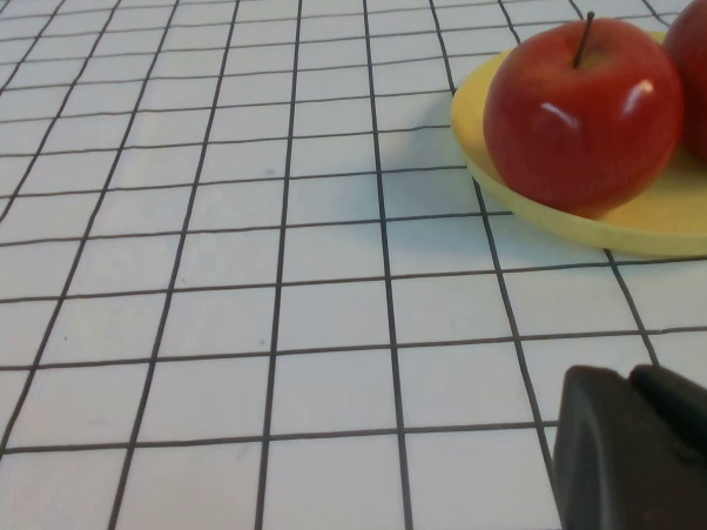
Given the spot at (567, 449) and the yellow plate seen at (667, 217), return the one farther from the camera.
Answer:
The yellow plate seen at (667, 217), it's more distant.
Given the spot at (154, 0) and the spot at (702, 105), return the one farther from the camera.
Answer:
The spot at (154, 0), it's more distant.
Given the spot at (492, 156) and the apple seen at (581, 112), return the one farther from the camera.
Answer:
The spot at (492, 156), it's more distant.
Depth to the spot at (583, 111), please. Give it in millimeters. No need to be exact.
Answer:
282 millimeters, roughly.
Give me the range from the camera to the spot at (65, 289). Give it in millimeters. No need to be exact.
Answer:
Roughly 323 millimeters.
